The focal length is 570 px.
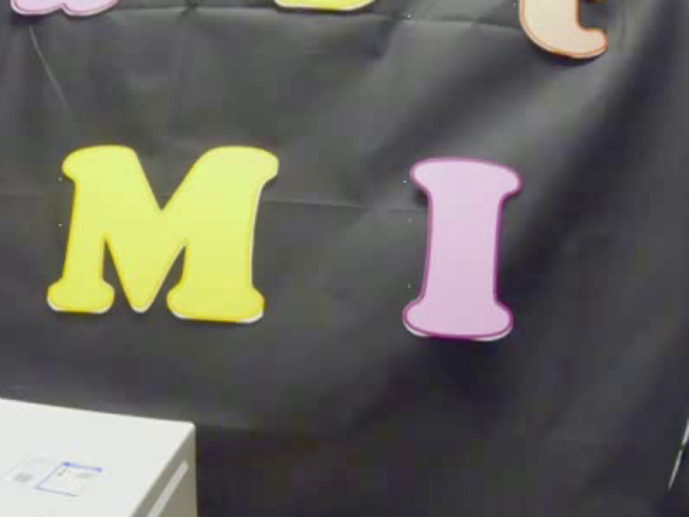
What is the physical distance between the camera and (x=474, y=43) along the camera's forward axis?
856 millimetres

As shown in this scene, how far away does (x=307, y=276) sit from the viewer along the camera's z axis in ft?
2.708

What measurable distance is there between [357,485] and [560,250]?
532 mm

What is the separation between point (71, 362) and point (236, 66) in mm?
608

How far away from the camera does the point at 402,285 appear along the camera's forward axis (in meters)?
0.819

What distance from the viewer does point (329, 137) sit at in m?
0.854

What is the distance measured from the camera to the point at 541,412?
31.69 inches

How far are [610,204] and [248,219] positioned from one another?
1.897 ft

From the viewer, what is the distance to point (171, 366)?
0.808 m

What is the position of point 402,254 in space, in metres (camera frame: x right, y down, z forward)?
(0.086, -0.009, 0.824)

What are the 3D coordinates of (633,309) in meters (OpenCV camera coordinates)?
(0.472, 0.071, 0.817)

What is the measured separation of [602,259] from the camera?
82.7 cm

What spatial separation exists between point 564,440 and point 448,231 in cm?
42.3

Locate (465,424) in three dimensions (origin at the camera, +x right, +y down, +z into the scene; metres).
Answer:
(0.191, 0.286, 0.804)

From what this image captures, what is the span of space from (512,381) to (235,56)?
744mm

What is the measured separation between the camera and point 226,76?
85.4cm

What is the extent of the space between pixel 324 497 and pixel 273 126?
2.206ft

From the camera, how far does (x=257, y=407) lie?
80.1cm
